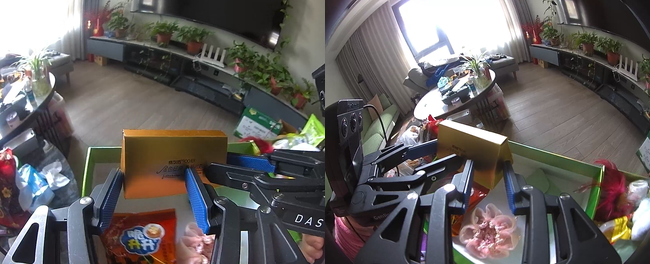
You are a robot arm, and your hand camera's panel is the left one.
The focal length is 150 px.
the gold Rocher box at 174,160 camera range	11.6 centimetres
the orange snack bag at 141,243 depth estimate	13.7 centimetres
point 132,60 observed depth	162.3 centimetres
distance camera to point 205,42	130.8 centimetres
